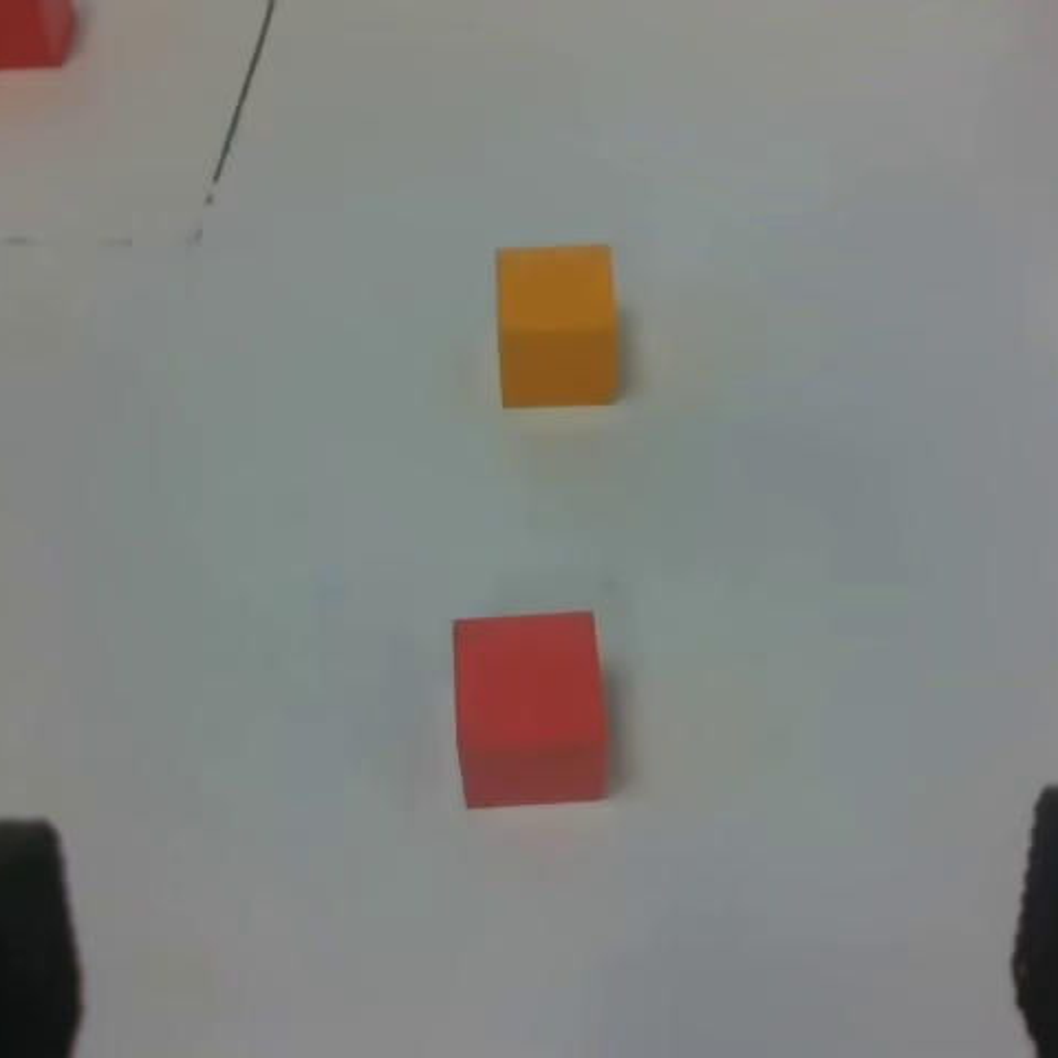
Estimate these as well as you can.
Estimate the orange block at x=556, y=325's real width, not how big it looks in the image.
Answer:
0.038 meters
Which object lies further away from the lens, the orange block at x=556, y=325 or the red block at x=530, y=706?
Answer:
the orange block
